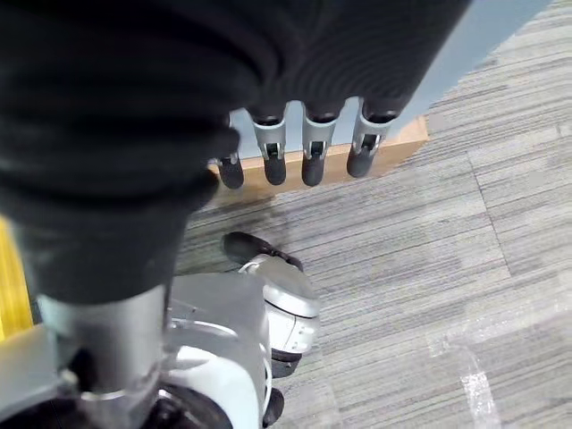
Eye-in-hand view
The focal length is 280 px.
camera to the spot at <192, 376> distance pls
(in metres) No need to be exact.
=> 0.13m
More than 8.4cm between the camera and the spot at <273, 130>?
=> yes
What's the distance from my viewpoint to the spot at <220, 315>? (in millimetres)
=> 177mm
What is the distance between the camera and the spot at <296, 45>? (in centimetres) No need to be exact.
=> 6cm
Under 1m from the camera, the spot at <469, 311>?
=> yes
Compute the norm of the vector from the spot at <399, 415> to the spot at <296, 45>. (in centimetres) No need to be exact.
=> 72cm
